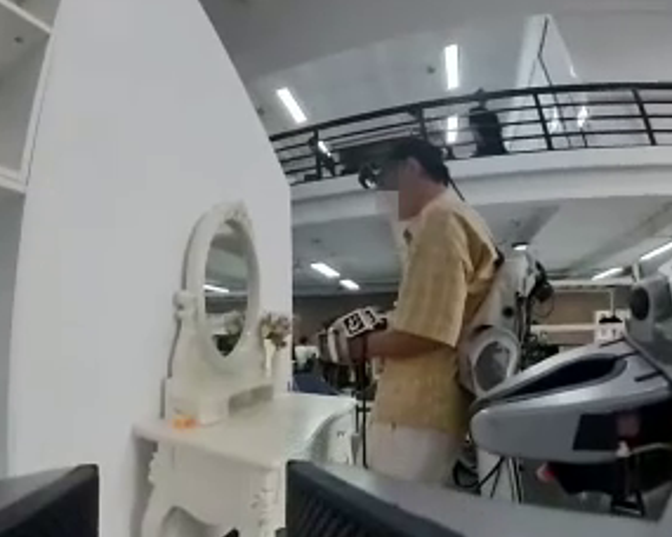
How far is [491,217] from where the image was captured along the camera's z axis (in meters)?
5.031

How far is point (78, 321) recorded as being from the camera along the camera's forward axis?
0.700 metres

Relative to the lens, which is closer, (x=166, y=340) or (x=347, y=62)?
(x=166, y=340)

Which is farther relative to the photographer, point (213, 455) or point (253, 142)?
point (253, 142)

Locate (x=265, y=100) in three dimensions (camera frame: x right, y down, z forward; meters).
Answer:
(-1.040, -2.866, 5.733)

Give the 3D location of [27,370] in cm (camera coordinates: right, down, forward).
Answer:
(-64.1, 22.2, 54.2)

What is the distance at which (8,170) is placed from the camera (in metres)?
0.358

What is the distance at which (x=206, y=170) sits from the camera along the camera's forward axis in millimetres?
1387

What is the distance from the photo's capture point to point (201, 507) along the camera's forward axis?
0.795 metres

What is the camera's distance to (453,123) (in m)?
4.823

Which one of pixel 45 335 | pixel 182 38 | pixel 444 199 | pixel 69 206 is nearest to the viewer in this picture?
pixel 45 335

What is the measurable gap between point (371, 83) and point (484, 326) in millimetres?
5732

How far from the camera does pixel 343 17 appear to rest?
494.4 cm

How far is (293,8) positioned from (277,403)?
5556 mm

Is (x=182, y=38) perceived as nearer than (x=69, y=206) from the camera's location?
No

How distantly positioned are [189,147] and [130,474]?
3.958 feet

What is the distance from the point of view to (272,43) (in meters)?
5.054

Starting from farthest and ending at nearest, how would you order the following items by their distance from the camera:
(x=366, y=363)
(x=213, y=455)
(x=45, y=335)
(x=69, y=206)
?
(x=366, y=363)
(x=213, y=455)
(x=69, y=206)
(x=45, y=335)

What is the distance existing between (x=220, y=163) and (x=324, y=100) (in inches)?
193.82

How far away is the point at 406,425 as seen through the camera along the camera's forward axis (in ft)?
3.114

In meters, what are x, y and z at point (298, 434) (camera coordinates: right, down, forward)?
(-0.090, 0.499, 1.019)

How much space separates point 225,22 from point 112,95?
5.137 meters

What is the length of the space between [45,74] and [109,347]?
694 mm
